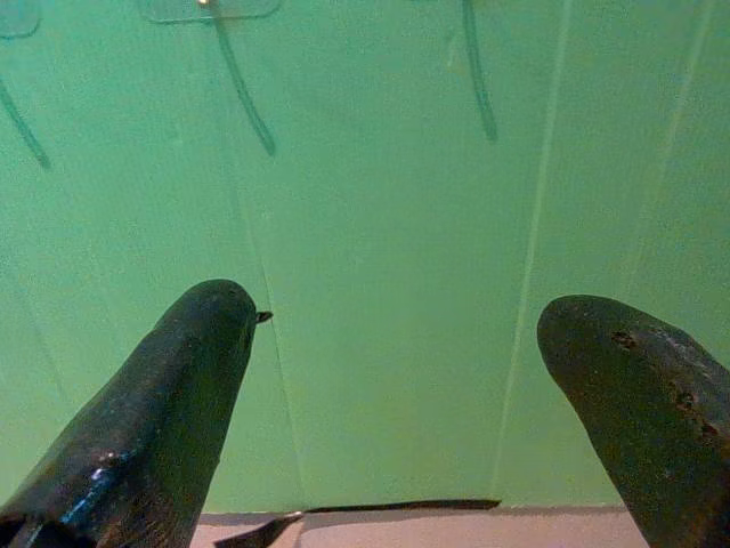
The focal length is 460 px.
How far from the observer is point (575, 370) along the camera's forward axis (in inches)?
3.47

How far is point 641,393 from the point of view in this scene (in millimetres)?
71

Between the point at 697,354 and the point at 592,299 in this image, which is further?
the point at 592,299

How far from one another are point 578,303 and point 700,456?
34 mm

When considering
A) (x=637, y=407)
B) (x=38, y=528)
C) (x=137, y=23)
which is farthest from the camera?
(x=137, y=23)

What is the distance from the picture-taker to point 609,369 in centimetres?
7.8

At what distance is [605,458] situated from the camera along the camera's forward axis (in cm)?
8.2

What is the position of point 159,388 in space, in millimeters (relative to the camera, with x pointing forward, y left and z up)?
(62, 28, -16)

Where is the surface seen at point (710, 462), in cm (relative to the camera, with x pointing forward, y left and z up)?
(6.1, -4.5, -2.6)

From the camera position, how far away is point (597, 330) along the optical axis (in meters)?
0.081

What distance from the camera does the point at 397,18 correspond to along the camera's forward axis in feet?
0.597

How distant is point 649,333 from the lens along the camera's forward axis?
0.073m

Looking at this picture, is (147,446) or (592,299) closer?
(147,446)

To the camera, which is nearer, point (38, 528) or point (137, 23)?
point (38, 528)

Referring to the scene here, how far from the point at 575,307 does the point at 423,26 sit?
0.141 meters

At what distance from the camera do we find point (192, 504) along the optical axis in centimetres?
6.9

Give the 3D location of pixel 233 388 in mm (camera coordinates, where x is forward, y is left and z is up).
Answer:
(86, 25, -22)

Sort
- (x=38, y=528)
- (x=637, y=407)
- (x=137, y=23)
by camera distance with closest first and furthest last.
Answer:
(x=38, y=528) → (x=637, y=407) → (x=137, y=23)

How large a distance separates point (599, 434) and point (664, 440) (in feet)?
0.056

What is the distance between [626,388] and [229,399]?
68mm

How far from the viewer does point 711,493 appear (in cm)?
6.1
